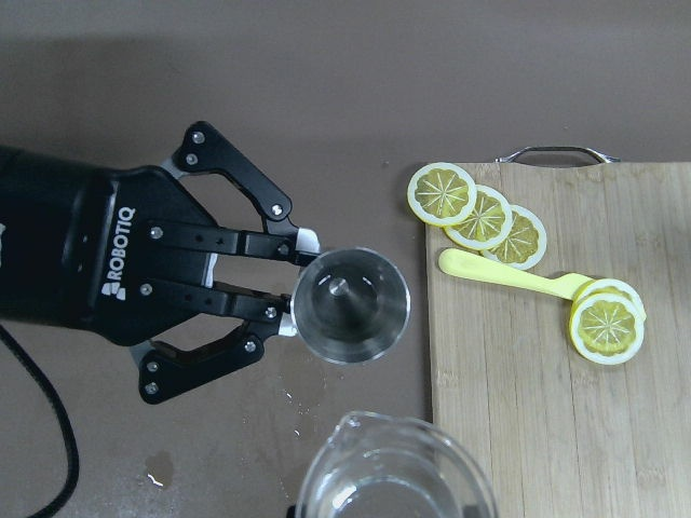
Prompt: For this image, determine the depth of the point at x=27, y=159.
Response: approx. 21.1cm

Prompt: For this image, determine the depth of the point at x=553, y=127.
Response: approx. 46.4cm

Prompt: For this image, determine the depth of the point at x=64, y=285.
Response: approx. 21.3cm

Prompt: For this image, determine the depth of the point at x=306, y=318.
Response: approx. 21.0cm

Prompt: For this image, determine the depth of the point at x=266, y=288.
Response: approx. 43.1cm

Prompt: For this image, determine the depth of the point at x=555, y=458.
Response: approx. 38.6cm

